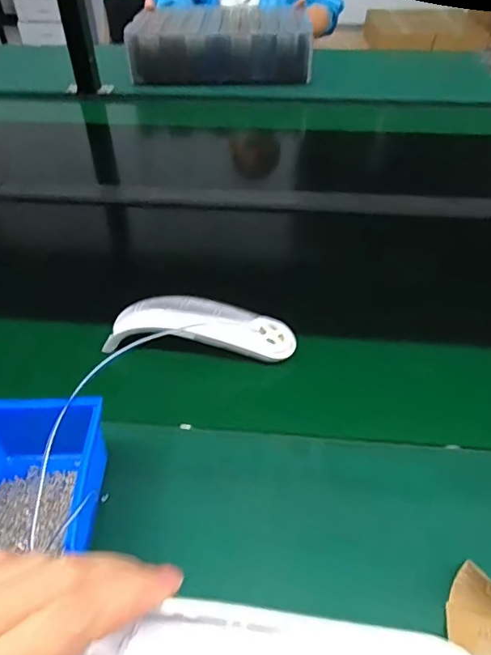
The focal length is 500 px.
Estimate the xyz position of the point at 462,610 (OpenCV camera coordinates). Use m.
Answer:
(0.149, 0.194, 0.343)

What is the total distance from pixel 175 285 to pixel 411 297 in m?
0.577

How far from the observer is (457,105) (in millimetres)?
1075

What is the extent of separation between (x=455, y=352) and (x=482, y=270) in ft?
1.872

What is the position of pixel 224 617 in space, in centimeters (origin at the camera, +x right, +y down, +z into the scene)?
(-0.7, 9.9, 17.0)

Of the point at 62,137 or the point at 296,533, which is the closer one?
the point at 296,533

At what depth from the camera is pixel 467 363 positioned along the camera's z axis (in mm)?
525

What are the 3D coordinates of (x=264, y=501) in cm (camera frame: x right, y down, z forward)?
(1.6, 14.6, 41.8)

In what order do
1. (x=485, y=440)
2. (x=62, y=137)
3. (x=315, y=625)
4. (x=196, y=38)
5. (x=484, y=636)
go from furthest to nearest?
(x=62, y=137) → (x=196, y=38) → (x=485, y=440) → (x=484, y=636) → (x=315, y=625)

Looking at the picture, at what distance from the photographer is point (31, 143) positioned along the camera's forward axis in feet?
3.749

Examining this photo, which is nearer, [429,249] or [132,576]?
[132,576]

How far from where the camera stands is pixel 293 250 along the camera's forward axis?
1.231 m

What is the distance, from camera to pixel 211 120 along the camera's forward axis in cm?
111.5

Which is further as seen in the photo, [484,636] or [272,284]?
[272,284]

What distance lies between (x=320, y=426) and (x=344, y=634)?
0.402m

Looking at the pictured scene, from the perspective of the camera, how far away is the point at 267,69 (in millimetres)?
1063

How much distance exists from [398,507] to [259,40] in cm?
96.6

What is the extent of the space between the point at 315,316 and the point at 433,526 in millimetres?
834

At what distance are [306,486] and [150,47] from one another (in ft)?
3.212

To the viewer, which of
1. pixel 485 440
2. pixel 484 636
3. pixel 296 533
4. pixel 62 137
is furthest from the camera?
pixel 62 137

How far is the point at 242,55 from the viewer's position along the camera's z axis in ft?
3.423

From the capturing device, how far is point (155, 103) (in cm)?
110.3

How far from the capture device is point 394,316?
3.772ft
